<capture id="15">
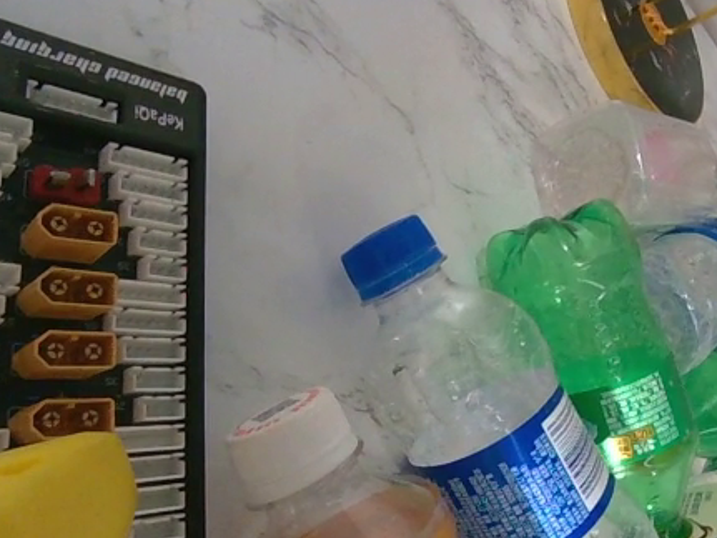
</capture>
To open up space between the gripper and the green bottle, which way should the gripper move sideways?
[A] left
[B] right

A

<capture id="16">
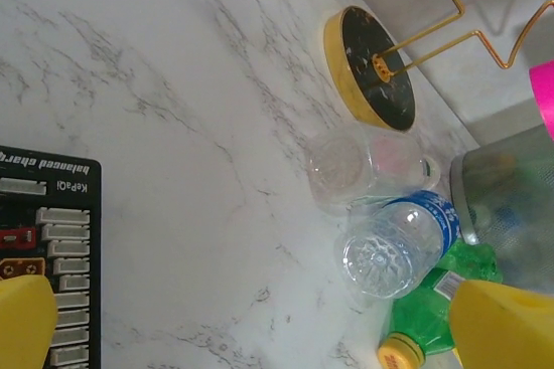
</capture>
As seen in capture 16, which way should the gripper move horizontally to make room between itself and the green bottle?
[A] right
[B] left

B

